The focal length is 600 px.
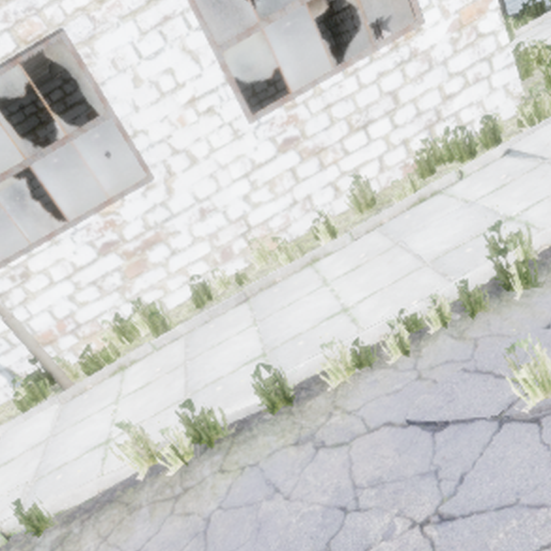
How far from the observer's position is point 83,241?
964 cm

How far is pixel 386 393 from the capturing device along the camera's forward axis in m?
4.68

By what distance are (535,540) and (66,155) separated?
17.6 m

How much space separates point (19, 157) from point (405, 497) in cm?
1711

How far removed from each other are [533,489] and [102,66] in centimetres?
809

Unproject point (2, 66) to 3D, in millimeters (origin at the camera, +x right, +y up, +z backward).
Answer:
(-3559, 2605, -9029)

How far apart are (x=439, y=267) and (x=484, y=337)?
1696 mm

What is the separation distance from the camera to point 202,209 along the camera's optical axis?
32.0 ft

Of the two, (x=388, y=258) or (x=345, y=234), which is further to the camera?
(x=345, y=234)

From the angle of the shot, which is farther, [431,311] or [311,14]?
[311,14]

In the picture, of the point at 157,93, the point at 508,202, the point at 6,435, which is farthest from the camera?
the point at 157,93

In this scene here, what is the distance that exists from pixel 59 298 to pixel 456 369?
23.3 ft

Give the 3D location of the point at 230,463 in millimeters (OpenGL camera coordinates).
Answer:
(-379, -1599, -4903)

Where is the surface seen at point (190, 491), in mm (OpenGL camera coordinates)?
(-705, -1811, -4812)

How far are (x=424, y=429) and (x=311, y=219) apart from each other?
627cm

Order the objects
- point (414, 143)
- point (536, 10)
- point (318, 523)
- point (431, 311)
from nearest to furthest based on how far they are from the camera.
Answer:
point (318, 523) → point (431, 311) → point (414, 143) → point (536, 10)

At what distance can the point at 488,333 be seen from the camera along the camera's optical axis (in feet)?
15.5

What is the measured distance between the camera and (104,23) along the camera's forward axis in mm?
9027

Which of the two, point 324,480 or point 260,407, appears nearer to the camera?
point 324,480

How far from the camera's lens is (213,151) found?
9.57 meters

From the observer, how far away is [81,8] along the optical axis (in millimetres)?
8957

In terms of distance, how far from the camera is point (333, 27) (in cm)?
1772

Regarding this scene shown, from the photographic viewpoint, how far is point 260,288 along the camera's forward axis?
8552mm
